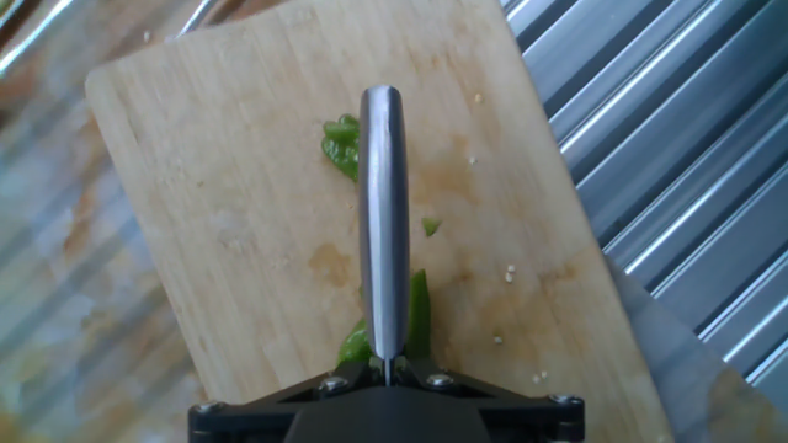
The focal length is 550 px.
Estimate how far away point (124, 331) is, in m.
0.334
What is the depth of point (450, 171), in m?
0.317
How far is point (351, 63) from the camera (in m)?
0.317
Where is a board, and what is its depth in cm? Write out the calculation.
Position in the image: (214, 105)
Edges: (184, 334), (569, 179)
Size in pixels = sqrt((569 - 184)^2 + (334 - 179)^2) = 415 px
Actual size ≈ 23.6 cm
Depth = focal length * actual size / size in pixels = 550 * 23.6 / 415 = 31.3 cm
